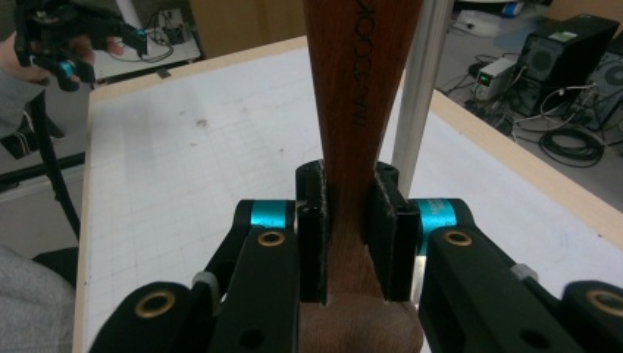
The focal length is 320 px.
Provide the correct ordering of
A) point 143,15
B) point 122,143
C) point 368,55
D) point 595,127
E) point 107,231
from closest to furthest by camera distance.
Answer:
1. point 368,55
2. point 107,231
3. point 122,143
4. point 595,127
5. point 143,15

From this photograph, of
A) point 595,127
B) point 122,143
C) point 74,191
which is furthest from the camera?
point 595,127

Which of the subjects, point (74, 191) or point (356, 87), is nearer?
point (356, 87)

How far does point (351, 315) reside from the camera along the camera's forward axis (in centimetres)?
10.1

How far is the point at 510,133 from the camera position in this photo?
1.529 m

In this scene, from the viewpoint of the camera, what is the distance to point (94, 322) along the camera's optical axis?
0.977 ft

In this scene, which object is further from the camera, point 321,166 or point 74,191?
point 74,191

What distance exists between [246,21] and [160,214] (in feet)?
5.832

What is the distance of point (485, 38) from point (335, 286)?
2.779 meters

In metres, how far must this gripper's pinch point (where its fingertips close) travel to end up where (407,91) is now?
0.129

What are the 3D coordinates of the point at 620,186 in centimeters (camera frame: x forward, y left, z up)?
(127.5, -124.1, -4.0)

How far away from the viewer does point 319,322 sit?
102mm

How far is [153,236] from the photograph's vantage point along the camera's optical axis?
1.197ft

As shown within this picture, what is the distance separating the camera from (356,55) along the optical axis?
6.2cm

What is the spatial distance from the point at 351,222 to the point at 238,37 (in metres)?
2.064

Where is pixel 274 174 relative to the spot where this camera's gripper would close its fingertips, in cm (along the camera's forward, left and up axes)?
(31.3, 5.8, 0.9)

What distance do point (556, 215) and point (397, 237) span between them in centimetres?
37.4

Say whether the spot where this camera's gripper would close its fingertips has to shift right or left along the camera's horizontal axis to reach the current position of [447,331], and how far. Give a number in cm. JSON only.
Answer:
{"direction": "right", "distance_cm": 1.8}

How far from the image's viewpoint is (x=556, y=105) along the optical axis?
5.045ft

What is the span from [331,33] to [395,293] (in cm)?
6.3

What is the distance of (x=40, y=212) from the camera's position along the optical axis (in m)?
1.317

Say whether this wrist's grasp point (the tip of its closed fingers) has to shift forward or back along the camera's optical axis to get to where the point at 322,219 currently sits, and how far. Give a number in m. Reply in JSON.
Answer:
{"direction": "back", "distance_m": 0.037}

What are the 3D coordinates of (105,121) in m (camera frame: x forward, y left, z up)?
(0.546, 0.355, 0.094)

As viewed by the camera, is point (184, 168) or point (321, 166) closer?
point (321, 166)

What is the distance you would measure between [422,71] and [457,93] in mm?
1855

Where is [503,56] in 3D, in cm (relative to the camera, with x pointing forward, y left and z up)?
(212.2, -128.4, 79.9)

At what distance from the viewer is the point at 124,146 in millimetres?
490
